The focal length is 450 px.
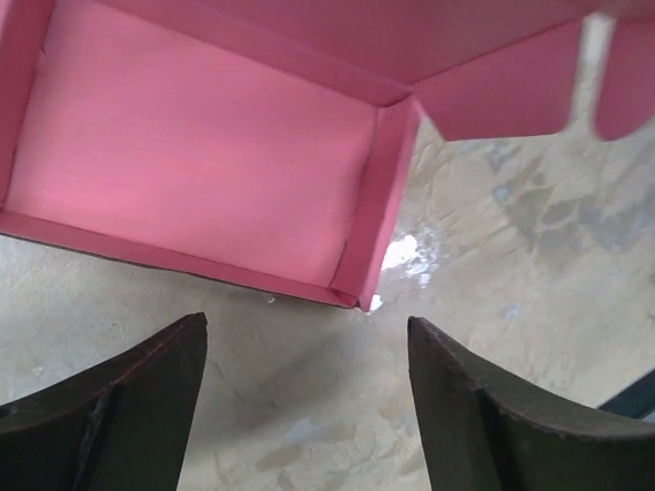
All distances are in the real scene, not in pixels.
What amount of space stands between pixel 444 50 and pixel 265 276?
0.320 feet

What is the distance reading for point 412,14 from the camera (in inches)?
4.41

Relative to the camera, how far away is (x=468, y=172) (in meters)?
0.194

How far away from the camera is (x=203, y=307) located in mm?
167

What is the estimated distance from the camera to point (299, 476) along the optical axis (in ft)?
0.597

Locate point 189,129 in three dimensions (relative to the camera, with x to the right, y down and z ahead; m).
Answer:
(-0.049, -0.041, 0.162)

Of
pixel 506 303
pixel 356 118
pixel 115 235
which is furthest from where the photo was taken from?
pixel 506 303

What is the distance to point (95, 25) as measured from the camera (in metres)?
0.151

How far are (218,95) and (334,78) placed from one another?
4.3 centimetres

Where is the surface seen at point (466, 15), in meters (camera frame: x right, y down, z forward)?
(0.033, -0.054, 0.106)

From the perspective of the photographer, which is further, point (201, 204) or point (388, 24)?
point (201, 204)

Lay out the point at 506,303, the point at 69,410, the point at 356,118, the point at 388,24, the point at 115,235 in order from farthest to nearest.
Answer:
the point at 506,303
the point at 356,118
the point at 115,235
the point at 388,24
the point at 69,410

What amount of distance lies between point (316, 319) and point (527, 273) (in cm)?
10.2

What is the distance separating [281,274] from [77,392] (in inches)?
3.78

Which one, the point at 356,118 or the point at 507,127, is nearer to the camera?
the point at 507,127

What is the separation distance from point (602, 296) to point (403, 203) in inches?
4.67

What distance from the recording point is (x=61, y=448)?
0.223ft

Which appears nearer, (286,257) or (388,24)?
(388,24)

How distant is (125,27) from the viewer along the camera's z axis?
6.05 inches

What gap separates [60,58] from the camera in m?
0.149

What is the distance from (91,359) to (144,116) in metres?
0.087

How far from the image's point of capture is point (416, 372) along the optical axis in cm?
13.6

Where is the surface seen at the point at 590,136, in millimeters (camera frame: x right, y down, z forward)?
(125, -52, 211)
